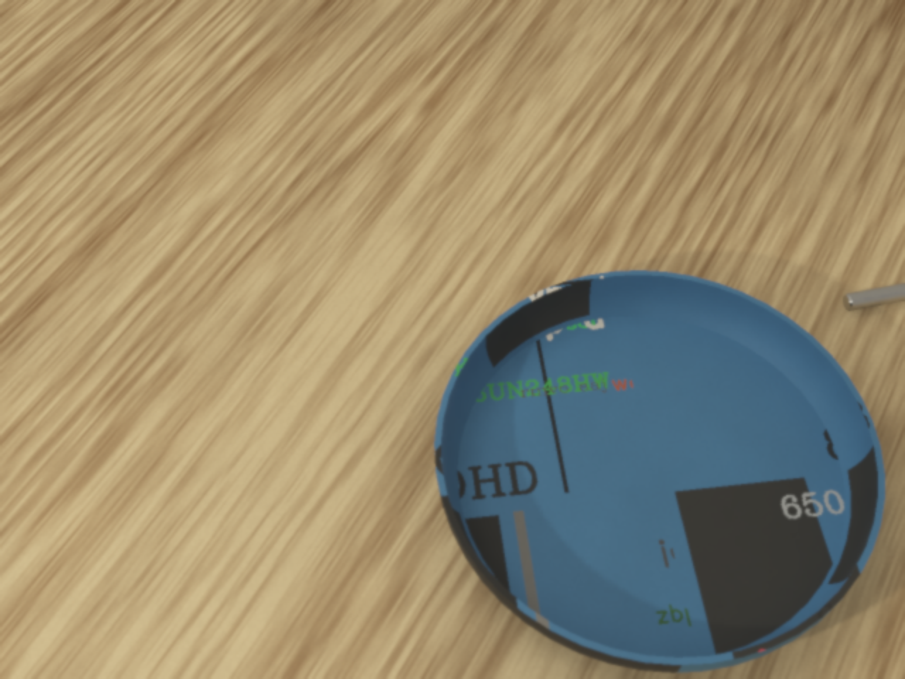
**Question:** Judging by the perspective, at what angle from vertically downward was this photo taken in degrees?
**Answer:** 35°.

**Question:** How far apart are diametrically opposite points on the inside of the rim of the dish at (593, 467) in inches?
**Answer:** 4 inches.

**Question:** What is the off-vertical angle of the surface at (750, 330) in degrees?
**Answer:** 23°.

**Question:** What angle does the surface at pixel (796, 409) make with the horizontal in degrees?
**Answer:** 0°.

